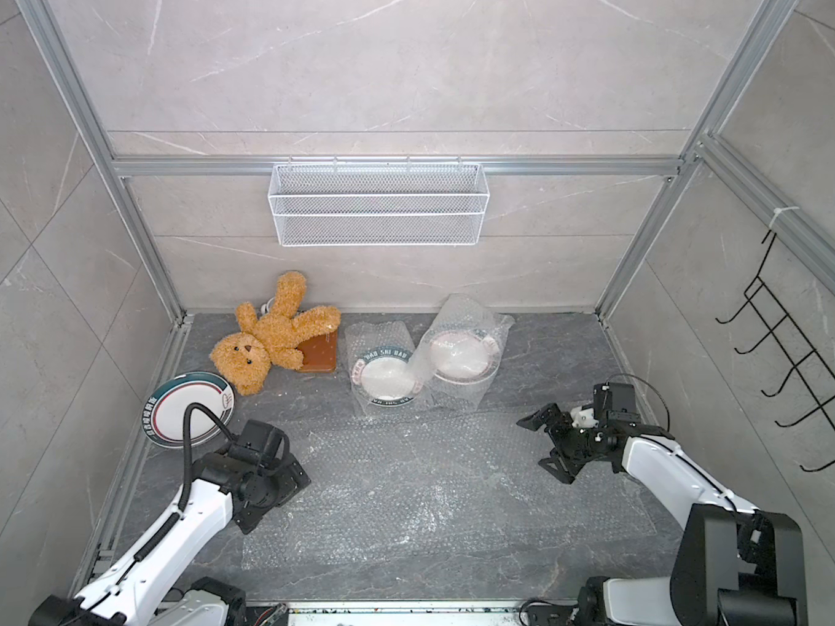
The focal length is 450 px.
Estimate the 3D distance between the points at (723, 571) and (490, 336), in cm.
74.1
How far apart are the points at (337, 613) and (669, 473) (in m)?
0.575
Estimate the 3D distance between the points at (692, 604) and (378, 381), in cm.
71.8
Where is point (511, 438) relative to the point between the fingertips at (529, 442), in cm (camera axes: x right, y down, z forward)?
-1.2, 0.8, 7.6
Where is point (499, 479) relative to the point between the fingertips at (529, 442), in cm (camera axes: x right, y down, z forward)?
-5.8, 7.9, 1.1
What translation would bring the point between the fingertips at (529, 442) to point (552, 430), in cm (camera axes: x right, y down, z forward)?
0.4, -4.1, -10.4
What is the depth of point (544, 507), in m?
0.885
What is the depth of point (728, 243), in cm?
86.4
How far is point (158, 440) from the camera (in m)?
0.955
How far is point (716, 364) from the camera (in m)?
0.898
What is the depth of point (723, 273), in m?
0.871
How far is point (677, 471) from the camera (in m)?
0.539
